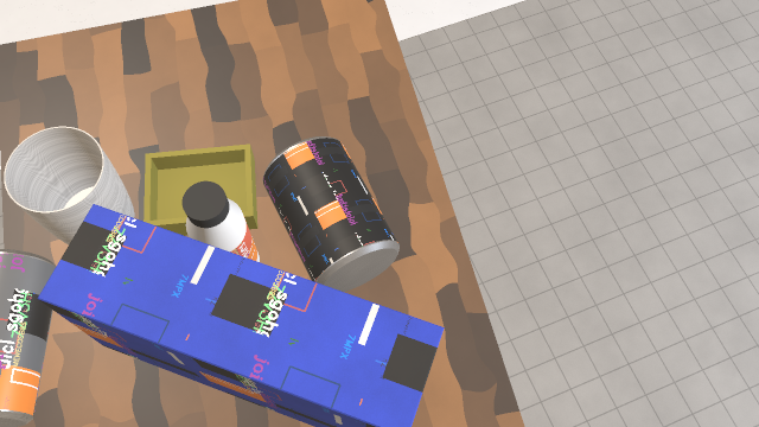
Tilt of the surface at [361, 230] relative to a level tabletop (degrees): 16 deg
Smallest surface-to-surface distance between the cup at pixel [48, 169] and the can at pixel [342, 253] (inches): 4.4 inches
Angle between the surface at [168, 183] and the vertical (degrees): 90 deg
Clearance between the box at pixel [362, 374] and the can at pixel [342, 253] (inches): 0.8 inches
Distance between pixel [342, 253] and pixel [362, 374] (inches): 4.5 inches
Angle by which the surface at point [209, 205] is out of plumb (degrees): 90 deg
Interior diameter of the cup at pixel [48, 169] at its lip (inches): 2.8 inches
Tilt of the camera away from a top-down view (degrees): 25 deg
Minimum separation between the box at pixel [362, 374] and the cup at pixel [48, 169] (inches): 1.1 inches
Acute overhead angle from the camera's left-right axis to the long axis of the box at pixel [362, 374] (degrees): 20 deg
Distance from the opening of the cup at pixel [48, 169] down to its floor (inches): 3.5 inches
